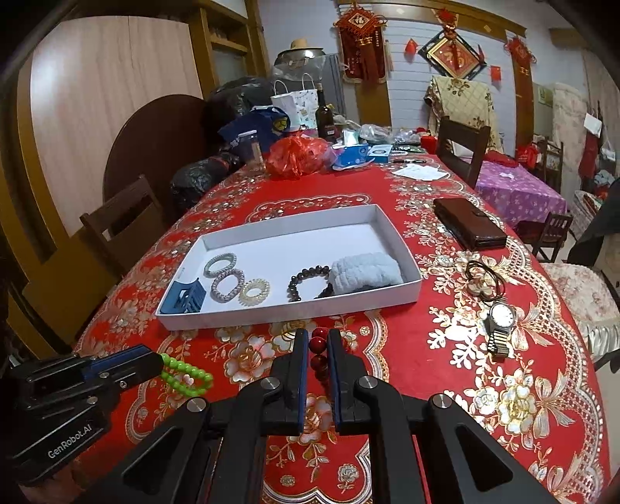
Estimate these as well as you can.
[request] does the camera sit more than 7 inches from the white tray at (411, 289)
Return a boolean.
[reply] true
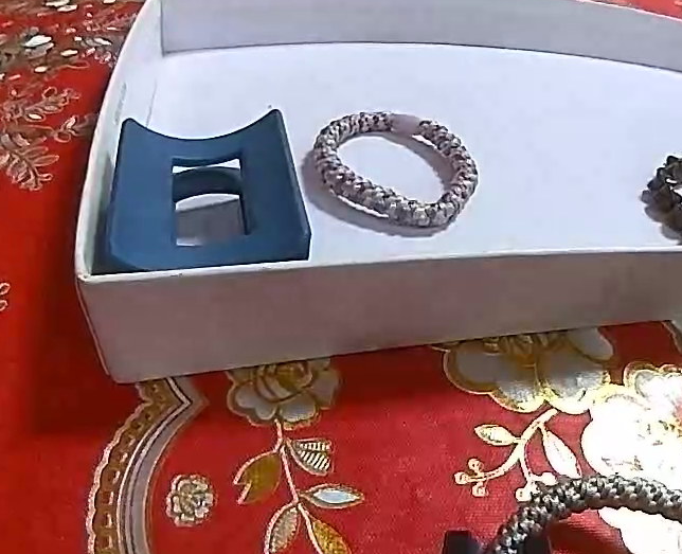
[request] does the camera sit more than 3 inches from the surface at (405, 425)
Return a boolean.
[reply] true
